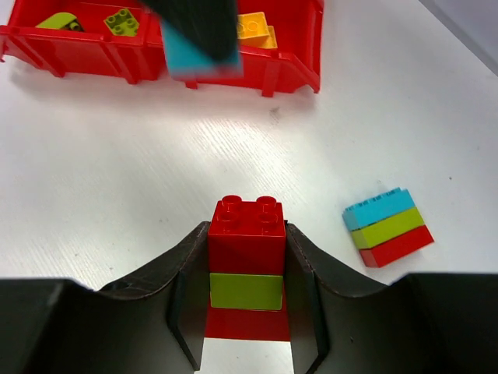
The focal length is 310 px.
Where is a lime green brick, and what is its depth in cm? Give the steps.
Position in the image: (234, 291)
Opposite edges: (211, 290), (282, 293)
Apparent size = sqrt((282 - 211)**2 + (293 - 290)**2) = 71 px
Real size ~ 3.0 cm
Distance = focal length * real size / apparent size = 310 * 3.0 / 71 = 13.1 cm
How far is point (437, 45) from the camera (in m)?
0.385
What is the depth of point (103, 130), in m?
0.347
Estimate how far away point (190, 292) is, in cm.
9.4
